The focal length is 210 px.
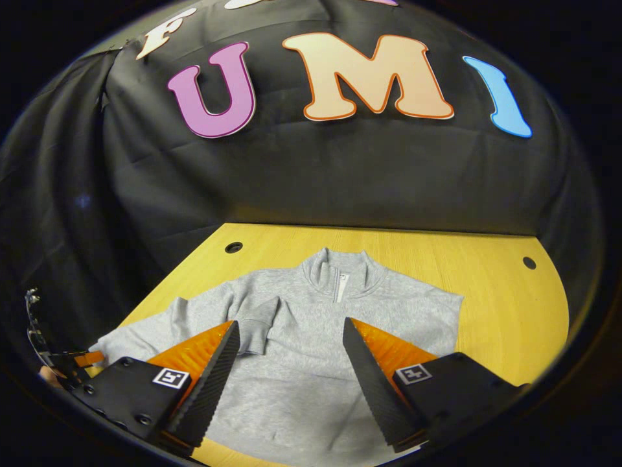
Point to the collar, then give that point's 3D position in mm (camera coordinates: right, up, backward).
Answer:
[335,269], at (56, -90, -454)

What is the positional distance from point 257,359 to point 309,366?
9.0 cm

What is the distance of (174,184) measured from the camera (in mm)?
591

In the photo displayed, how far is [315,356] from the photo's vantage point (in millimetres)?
271

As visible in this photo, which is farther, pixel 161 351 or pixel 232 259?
pixel 232 259

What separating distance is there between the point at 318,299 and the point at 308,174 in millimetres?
353

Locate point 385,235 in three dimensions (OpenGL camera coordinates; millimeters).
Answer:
(203, -4, -546)

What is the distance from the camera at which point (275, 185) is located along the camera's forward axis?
571mm

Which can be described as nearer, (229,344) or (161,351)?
(229,344)

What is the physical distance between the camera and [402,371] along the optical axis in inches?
2.70

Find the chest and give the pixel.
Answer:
[313,329]

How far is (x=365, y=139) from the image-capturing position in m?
0.441

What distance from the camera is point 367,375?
3.36 inches

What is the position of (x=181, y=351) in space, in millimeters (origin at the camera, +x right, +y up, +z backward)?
(-73, -77, -84)

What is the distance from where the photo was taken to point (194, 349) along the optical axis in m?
0.090

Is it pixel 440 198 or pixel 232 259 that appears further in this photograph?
pixel 232 259

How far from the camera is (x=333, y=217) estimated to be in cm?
59.0

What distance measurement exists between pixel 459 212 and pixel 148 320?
840 millimetres

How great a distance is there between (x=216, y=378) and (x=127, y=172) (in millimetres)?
857
